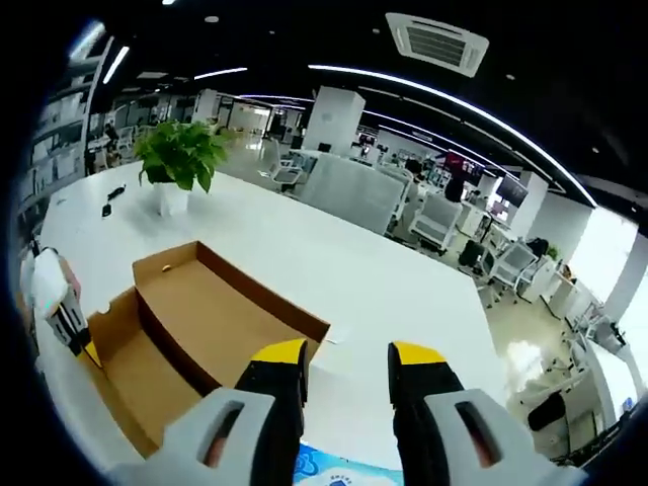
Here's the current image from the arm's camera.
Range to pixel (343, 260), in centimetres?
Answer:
approximately 66.1 cm
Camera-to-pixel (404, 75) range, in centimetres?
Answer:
approximately 249.3 cm
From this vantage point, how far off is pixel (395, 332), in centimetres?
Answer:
approximately 45.4 cm
